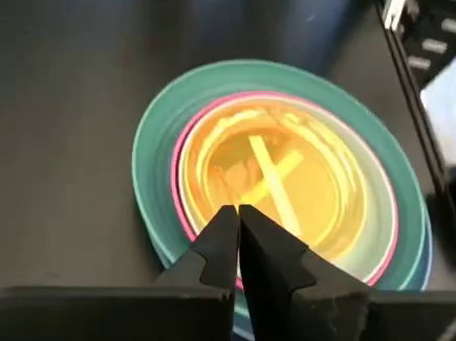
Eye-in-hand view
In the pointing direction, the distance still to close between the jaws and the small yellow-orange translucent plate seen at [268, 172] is 18.3 centimeters.
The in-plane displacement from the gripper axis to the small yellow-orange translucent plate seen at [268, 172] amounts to 4.7 centimeters right and 5.8 centimeters down.
